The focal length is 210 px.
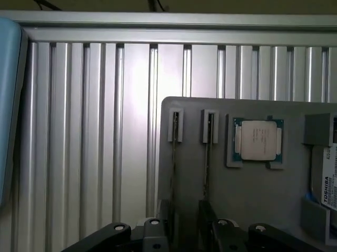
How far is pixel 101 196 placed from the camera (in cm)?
24.3

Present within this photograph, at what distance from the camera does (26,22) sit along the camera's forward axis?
0.799 ft

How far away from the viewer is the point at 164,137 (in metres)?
0.23

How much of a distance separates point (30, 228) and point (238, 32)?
0.34 metres

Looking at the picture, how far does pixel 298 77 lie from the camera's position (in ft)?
0.79

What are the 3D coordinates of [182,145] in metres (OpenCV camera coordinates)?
(0.016, 0.019, 0.233)

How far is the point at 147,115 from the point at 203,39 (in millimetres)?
111

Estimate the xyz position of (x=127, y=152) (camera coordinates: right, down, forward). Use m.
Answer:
(-0.048, 0.029, 0.242)

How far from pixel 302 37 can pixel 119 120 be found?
9.35 inches

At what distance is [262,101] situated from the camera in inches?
9.18

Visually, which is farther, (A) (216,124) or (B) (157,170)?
(B) (157,170)

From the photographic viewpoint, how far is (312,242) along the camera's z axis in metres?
0.23

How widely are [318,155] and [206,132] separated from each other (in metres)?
0.12

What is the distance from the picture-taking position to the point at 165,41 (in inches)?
9.55

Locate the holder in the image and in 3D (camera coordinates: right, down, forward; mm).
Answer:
(252, 194), at (95, 75, 232)

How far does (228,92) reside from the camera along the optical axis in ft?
0.79

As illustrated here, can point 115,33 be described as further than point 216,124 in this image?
Yes

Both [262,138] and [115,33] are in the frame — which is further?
[115,33]
